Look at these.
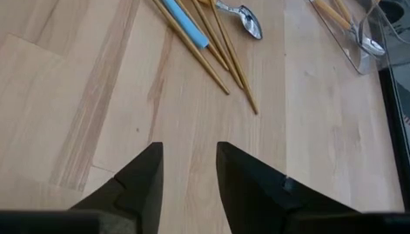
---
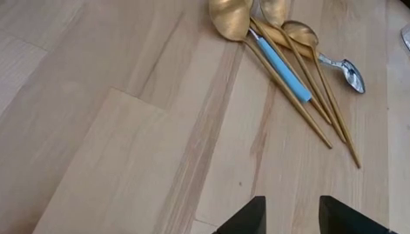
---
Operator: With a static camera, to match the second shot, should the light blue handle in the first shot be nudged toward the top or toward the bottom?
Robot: toward the bottom
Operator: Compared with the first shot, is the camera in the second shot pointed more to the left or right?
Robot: left
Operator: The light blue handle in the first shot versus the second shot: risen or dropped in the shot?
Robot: risen
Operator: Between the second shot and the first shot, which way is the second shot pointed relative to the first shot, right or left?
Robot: left
